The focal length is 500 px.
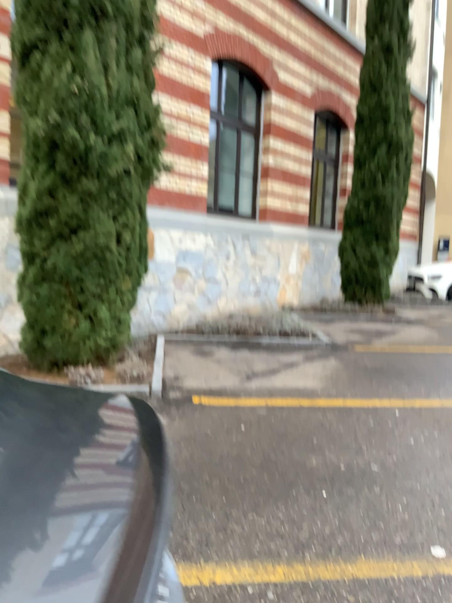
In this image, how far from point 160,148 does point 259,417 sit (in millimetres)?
2677

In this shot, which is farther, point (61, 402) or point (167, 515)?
point (61, 402)

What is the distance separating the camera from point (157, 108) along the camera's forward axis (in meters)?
4.68

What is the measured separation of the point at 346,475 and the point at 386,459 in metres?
0.39

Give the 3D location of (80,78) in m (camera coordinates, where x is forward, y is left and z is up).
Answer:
(4.09, 1.18, 1.76)

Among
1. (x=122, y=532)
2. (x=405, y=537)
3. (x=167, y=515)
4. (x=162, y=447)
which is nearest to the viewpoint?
(x=122, y=532)

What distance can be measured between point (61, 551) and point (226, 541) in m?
1.87

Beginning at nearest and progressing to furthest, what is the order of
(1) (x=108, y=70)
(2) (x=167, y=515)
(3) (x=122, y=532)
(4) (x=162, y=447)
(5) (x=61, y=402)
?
(3) (x=122, y=532) < (2) (x=167, y=515) < (4) (x=162, y=447) < (5) (x=61, y=402) < (1) (x=108, y=70)

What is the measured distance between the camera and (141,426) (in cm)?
101

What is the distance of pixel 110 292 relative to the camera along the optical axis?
4.59m

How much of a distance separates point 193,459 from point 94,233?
7.11 feet

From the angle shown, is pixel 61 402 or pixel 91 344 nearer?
pixel 61 402

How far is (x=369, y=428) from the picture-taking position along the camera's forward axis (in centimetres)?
373

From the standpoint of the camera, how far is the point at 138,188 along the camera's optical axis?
462 cm

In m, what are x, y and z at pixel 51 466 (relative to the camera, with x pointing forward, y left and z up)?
(0.81, 0.28, -0.28)

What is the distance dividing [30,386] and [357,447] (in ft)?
8.90

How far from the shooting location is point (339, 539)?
2361mm

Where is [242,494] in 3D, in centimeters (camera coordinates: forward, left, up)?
(273, -9, -108)

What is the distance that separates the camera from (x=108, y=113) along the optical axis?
4207 mm

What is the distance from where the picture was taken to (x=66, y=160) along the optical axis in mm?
4219

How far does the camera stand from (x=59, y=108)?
413 cm

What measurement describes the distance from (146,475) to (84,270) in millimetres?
3770

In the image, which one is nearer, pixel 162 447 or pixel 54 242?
pixel 162 447
